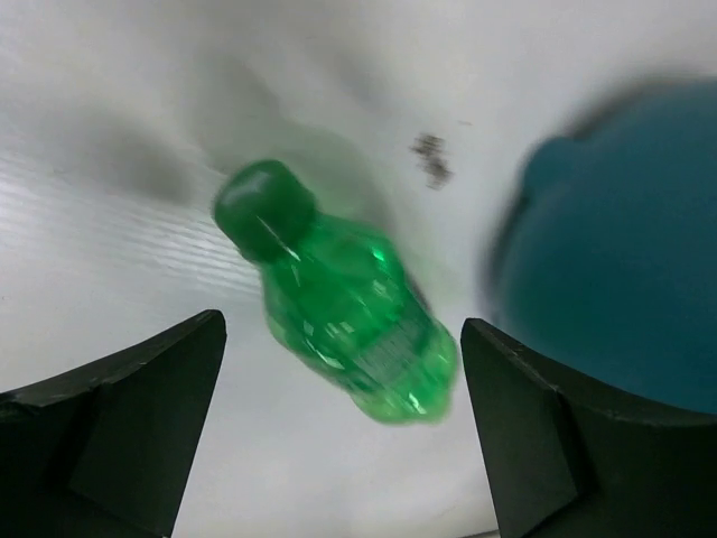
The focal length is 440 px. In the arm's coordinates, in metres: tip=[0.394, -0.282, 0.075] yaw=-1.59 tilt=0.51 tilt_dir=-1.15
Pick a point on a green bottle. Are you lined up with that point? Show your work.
Green bottle: at (337, 294)
Going straight down, the gripper lands at: (335, 314)
Offset right in the image ≈ 0.002 m
Offset up in the image ≈ 0.006 m
Image right, in the arm's axes = (cos(yaw), sin(yaw)) = (cos(-1.59), sin(-1.59)) = (-0.019, -1.000)
Image up, in the arm's axes = (-sin(yaw), cos(yaw)) = (1.000, -0.019)
Move = offset right · image right + offset up · image up = 0.002 · (-0.019, -1.000) + 0.006 · (1.000, -0.019) = (0.006, -0.002) m
Target = tip + move = (0.394, -0.282) + (0.006, -0.002) = (0.400, -0.284) m
Length of the move = √(0.006² + (-0.002)²) = 0.006 m
Lined up (within 0.02 m)? 0.006 < 0.02, so yes
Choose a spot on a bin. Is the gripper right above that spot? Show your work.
Bin: at (627, 281)
Going straight down, the gripper lands at: (335, 314)
Offset right in the image ≈ 0.104 m
Offset up in the image ≈ 0.002 m
Image right, in the arm's axes = (cos(yaw), sin(yaw)) = (cos(-1.59), sin(-1.59)) = (-0.019, -1.000)
Image up, in the arm's axes = (-sin(yaw), cos(yaw)) = (1.000, -0.019)
Move = offset right · image right + offset up · image up = 0.104 · (-0.019, -1.000) + 0.002 · (1.000, -0.019) = (0.000, -0.104) m
Target = tip + move = (0.394, -0.282) + (0.000, -0.104) = (0.394, -0.386) m
Length of the move = √(0.000² + (-0.104)²) = 0.104 m
Lined up (within 0.02 m)? 0.104 ≥ 0.02, so no
